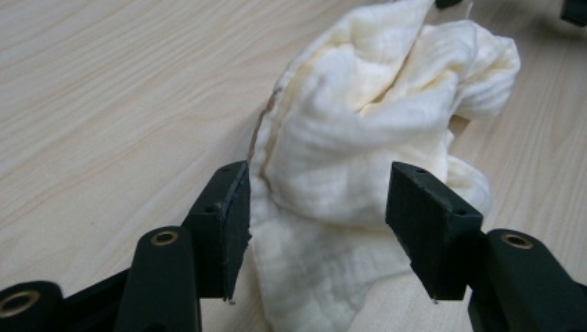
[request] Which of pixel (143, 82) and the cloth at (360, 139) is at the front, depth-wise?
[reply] That's the cloth at (360, 139).
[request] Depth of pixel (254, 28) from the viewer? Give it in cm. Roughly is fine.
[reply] The depth is 21 centimetres.
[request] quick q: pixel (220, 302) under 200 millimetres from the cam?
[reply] Yes.
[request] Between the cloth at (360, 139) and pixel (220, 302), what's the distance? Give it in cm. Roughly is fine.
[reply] Roughly 9 centimetres.
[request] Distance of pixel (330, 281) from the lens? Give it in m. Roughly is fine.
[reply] About 0.12 metres.
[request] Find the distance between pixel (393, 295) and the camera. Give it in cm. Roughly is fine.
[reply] About 14 centimetres from the camera.
